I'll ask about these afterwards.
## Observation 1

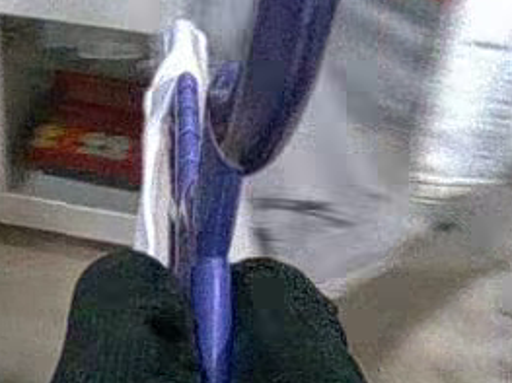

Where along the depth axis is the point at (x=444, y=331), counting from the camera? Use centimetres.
about 49.1cm
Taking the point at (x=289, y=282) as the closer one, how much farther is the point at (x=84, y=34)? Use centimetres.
about 94.4cm
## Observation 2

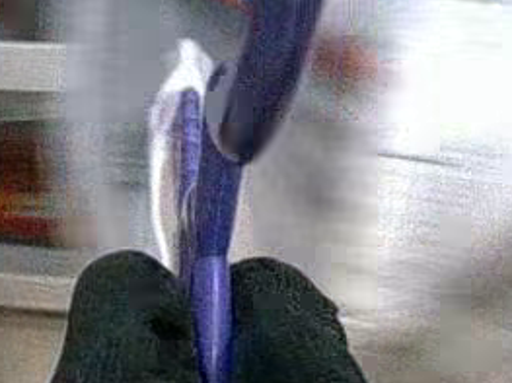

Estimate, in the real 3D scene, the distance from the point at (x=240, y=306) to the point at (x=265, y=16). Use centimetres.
about 3.2cm
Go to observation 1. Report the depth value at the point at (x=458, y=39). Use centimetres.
about 34.7cm
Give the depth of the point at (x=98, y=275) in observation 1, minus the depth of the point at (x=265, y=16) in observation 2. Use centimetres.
2.3cm
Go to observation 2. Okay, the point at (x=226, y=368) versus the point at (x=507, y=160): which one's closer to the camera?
the point at (x=226, y=368)
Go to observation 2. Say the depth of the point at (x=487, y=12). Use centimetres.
about 28.0cm
